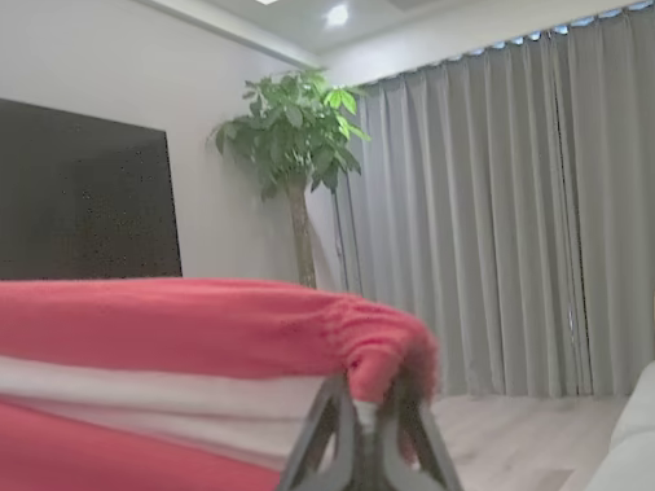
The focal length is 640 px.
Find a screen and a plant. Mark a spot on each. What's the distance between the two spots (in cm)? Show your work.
Screen: pixel (27, 191), depth ≈ 239.2 cm
Plant: pixel (291, 132), depth ≈ 335.3 cm
Difference across the image ≈ 103.3 cm
Depth difference = 335.3 − 239.2 = 96.1 cm
Distance = √(difference across the image² + depth difference²) = √(103.3² + 96.1²) = 141.1 cm
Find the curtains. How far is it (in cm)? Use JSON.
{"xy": [634, 210], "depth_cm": 337.1}
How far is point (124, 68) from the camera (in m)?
2.910
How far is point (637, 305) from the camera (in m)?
3.427
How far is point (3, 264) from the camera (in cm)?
228.4
